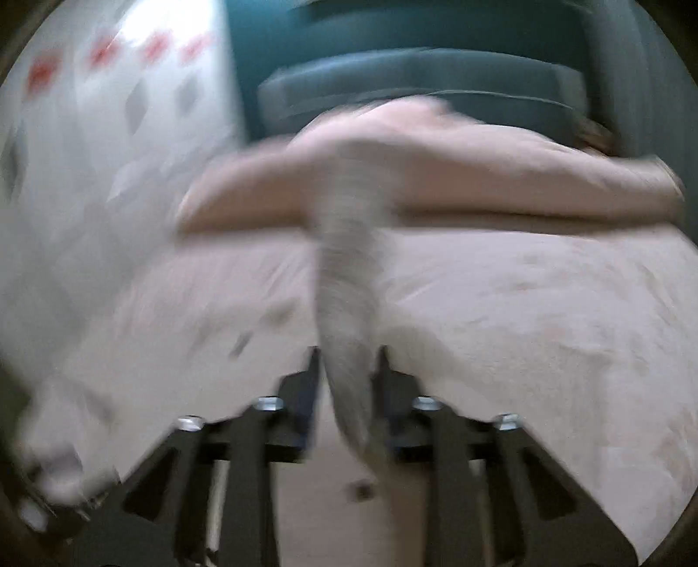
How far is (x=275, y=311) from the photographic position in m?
0.295

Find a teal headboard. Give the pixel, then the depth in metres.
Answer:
(415, 87), 1.087 metres

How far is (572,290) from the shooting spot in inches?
10.02

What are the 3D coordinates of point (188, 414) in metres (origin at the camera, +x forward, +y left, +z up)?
(0.196, 0.147, -0.120)

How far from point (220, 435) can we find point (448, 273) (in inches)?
11.95

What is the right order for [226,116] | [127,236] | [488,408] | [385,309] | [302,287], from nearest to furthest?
[488,408] < [385,309] < [302,287] < [127,236] < [226,116]

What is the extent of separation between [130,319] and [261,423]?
402mm

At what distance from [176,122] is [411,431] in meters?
1.874

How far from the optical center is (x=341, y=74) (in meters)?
1.136

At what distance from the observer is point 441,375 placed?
0.202m

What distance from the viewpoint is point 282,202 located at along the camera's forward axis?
39.6 cm

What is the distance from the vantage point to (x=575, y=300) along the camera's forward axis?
242mm

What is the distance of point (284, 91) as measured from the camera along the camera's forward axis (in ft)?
4.108

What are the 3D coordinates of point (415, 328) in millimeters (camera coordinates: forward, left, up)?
(247, -64, -41)

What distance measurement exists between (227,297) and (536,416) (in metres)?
0.365

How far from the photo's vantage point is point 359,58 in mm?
1059

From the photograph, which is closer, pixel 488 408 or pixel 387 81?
pixel 488 408

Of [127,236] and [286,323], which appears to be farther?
[127,236]
